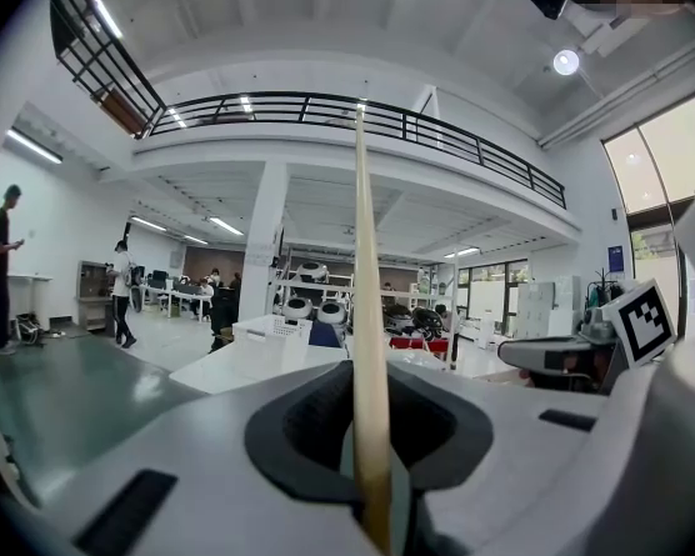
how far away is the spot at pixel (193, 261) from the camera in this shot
Estimated at 543.5 cm.
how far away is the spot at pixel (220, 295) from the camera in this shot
Estimated at 309.5 cm.
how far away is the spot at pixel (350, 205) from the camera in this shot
Estimated at 323.5 cm.
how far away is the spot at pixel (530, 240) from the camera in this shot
Estimated at 355.8 cm.
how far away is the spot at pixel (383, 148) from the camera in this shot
Estimated at 173.1 cm.
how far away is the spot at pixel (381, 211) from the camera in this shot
Estimated at 327.2 cm.
